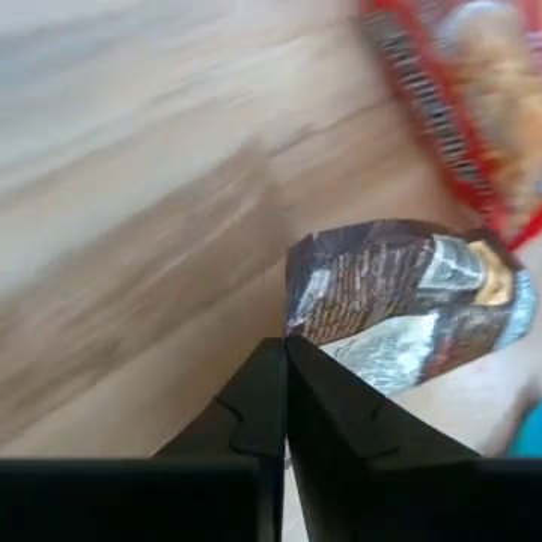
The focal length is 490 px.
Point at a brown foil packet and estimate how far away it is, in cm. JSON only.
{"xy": [413, 292], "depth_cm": 13.4}
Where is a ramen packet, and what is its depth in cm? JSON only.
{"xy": [493, 60], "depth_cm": 17.7}
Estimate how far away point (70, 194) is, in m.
0.12
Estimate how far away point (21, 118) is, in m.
0.12
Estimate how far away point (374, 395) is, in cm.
7.6
